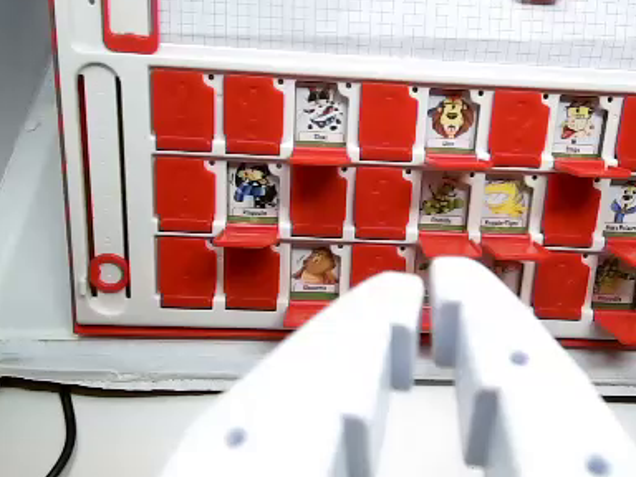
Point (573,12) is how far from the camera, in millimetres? 254
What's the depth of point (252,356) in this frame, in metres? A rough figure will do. 0.30
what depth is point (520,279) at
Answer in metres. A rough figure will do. 0.30
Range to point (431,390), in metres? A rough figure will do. 0.31
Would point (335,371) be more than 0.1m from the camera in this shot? no
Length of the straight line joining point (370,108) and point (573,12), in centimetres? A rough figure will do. 10
